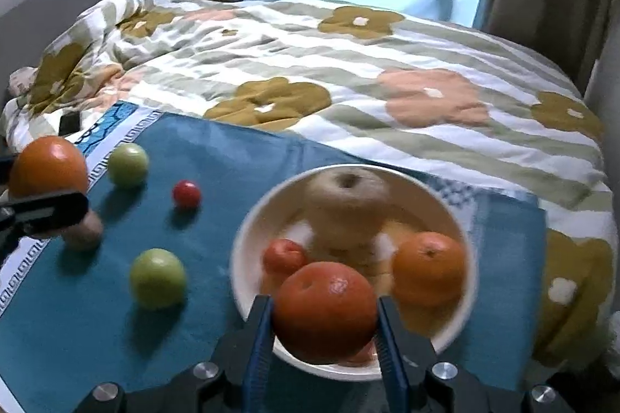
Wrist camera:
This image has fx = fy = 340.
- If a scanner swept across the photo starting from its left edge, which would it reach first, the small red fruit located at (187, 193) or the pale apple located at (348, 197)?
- the small red fruit
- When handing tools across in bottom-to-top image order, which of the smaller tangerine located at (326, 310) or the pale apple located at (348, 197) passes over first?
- the smaller tangerine
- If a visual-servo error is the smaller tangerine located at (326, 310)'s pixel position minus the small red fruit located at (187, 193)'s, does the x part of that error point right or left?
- right
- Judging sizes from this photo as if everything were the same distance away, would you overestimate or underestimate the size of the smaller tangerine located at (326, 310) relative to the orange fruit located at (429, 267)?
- overestimate
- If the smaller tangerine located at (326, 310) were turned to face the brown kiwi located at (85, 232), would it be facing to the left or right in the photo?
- left
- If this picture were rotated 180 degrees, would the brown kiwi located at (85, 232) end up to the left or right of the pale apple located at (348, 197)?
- right
